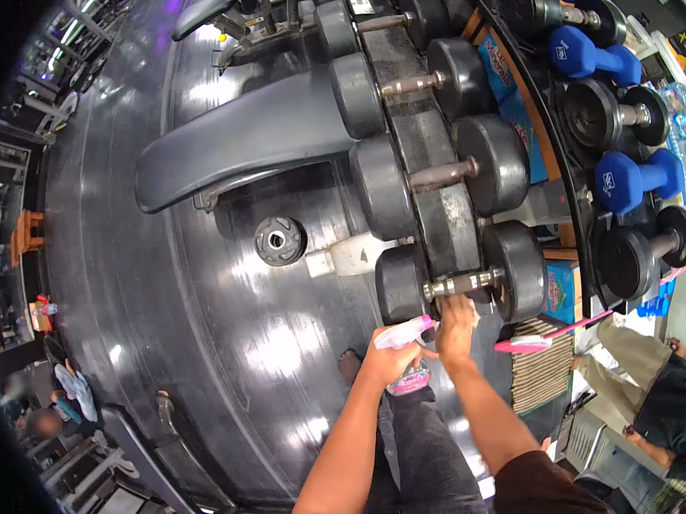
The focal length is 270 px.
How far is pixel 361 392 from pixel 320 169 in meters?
0.918

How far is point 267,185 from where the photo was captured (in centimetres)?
109.3

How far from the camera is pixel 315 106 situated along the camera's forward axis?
65.1cm

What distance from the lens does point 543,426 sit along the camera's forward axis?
115.6 cm

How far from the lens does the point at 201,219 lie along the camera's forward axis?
112.7 cm

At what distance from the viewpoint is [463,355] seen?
44.5cm

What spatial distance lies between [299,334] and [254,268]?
350 millimetres

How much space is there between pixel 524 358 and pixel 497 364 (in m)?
0.190

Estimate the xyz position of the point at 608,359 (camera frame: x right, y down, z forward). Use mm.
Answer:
(1995, 808, 1130)

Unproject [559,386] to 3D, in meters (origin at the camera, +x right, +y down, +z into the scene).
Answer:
(1.324, 0.834, 1.091)

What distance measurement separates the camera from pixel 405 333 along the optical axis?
1.202 feet

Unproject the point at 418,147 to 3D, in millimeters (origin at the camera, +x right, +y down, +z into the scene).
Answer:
(157, -237, 520)

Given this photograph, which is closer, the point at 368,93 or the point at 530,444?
the point at 530,444

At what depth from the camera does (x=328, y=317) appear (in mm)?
1110

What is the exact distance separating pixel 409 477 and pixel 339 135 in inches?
34.19

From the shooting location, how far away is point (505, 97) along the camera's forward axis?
93.9cm

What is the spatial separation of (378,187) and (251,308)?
3.094ft

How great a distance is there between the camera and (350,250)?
0.672 m

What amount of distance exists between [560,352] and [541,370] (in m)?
0.169
